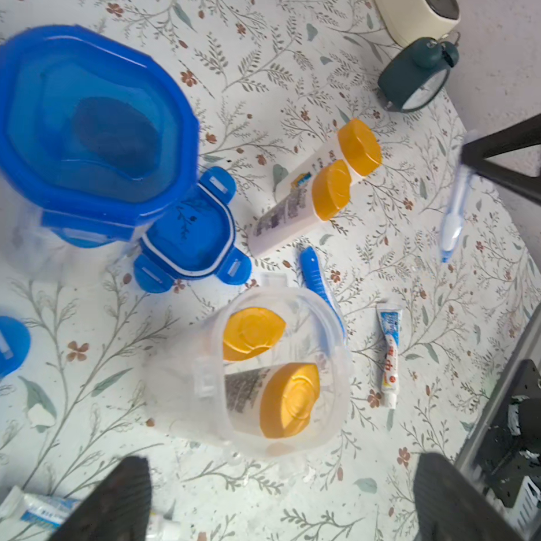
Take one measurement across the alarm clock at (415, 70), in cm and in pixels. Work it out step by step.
True span: about 7.6 cm
Edges: (397, 54), (438, 92)
Apparent span = sqrt((438 - 397)^2 + (92 - 54)^2) = 56 px
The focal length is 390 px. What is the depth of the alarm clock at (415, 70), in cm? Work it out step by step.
Distance = focal length * true span / apparent span = 390 * 7.6 / 56 = 52.9 cm
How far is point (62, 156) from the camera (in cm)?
15.5
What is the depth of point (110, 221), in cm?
15.9
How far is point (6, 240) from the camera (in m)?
0.253
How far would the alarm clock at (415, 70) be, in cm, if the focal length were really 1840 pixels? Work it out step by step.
Distance = focal length * true span / apparent span = 1840 * 7.6 / 56 = 249.7 cm
